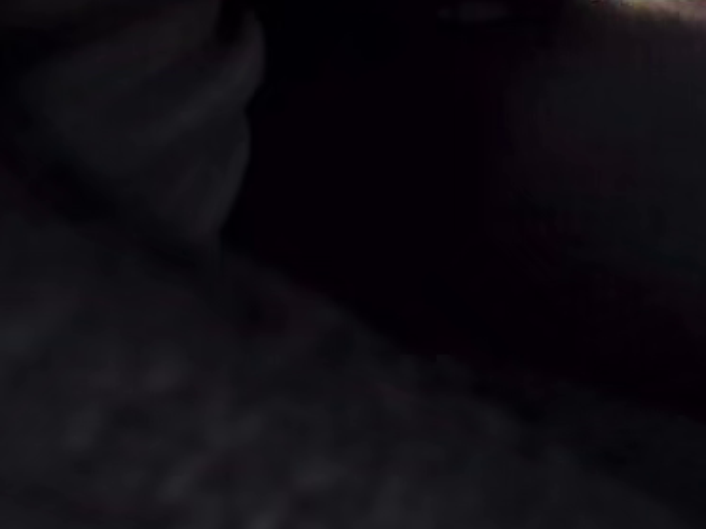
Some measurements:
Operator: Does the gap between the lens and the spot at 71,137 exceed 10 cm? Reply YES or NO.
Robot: NO.
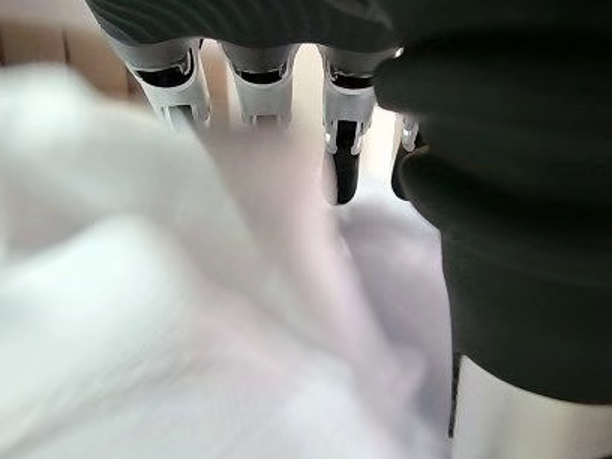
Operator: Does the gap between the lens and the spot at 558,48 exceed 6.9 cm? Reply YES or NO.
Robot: NO.
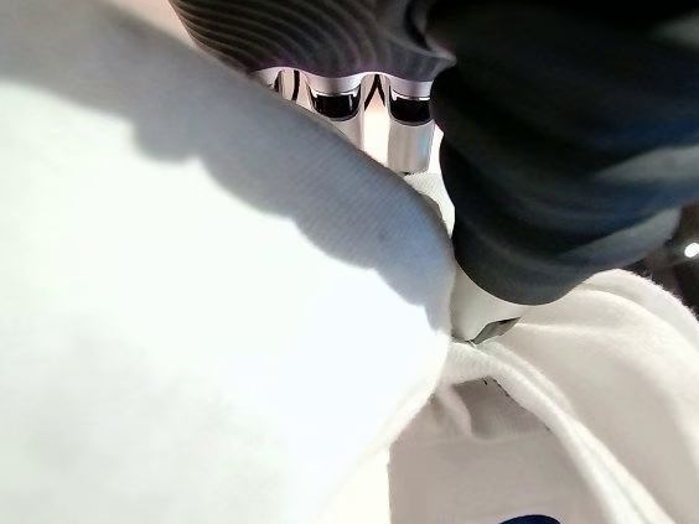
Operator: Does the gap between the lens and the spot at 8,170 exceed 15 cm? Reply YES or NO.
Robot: NO.
